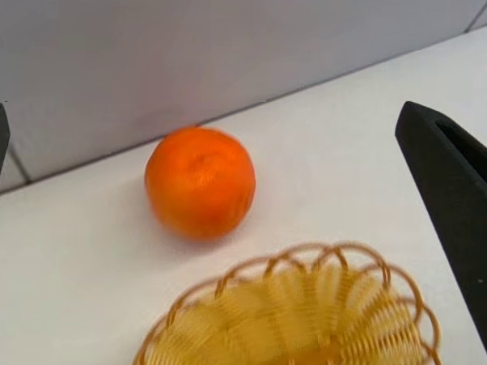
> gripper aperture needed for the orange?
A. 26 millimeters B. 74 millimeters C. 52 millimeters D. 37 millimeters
B
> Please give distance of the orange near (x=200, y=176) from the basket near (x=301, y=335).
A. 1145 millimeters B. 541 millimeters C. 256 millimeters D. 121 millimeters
D
